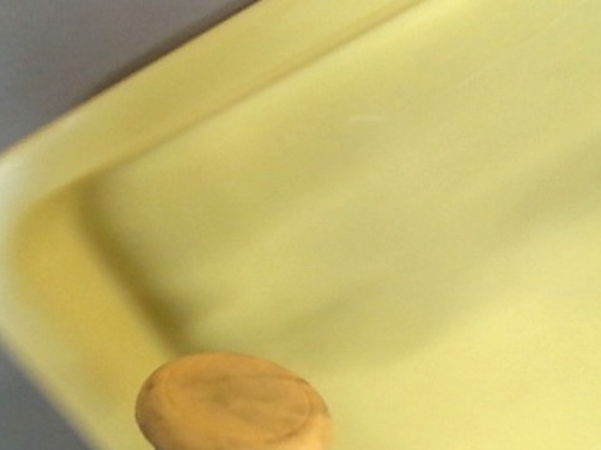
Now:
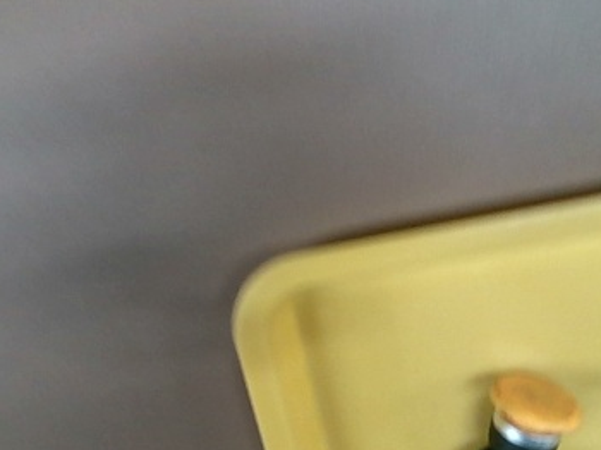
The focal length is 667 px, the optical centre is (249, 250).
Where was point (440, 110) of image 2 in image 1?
out of view
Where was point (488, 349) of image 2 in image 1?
[376, 200]
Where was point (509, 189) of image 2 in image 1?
out of view
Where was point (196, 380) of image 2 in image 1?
out of view
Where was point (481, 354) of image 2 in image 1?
[369, 211]
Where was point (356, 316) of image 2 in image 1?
[163, 213]
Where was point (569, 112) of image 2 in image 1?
out of view
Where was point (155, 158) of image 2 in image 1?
out of view
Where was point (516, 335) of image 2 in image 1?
[411, 166]
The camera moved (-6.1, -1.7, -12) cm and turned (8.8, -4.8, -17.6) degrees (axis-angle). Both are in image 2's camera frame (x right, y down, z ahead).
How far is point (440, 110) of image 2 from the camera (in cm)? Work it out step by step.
In image 1: out of view, so can't triangulate
Estimated depth ≈ 28.4 cm
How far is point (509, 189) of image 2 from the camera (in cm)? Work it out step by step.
In image 1: out of view, so can't triangulate
Estimated depth ≈ 28.8 cm
